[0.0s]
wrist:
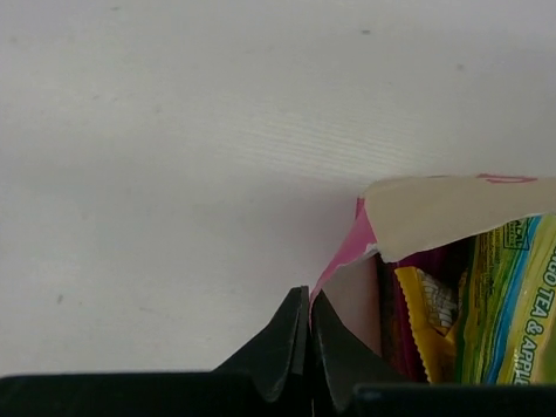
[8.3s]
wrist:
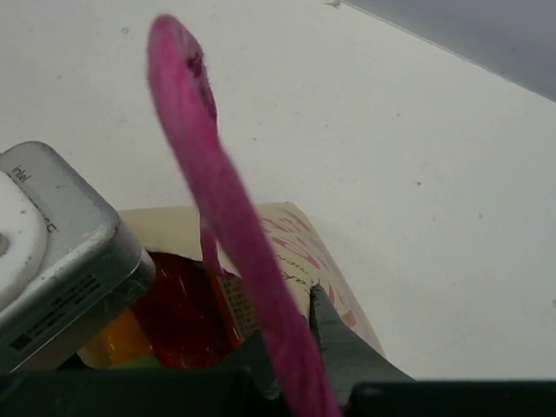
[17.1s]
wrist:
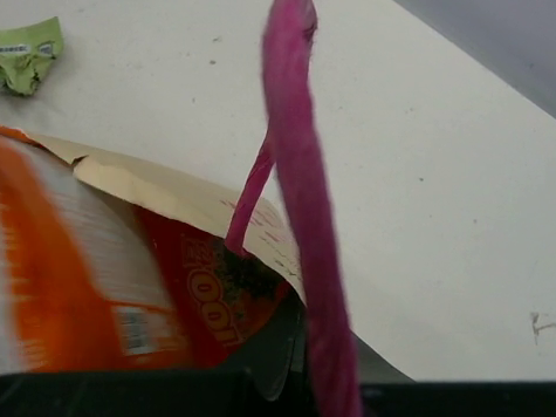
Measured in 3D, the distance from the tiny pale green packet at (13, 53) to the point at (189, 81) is 5.9 inches.
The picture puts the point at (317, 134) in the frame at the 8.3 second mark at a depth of 19.1 inches.
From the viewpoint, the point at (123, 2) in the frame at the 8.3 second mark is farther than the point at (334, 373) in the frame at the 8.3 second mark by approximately 16.9 inches.
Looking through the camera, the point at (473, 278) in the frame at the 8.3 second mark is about 17.9 inches away.
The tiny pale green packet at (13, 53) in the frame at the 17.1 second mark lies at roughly 16.6 inches from the camera.
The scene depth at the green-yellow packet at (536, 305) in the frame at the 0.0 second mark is 9.5 inches.
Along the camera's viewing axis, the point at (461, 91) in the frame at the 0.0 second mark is 13.5 inches out.
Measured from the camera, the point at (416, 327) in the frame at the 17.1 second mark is 17.3 inches away.
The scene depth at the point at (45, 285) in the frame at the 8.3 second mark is 3.3 inches.
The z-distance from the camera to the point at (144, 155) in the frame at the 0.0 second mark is 13.5 inches.
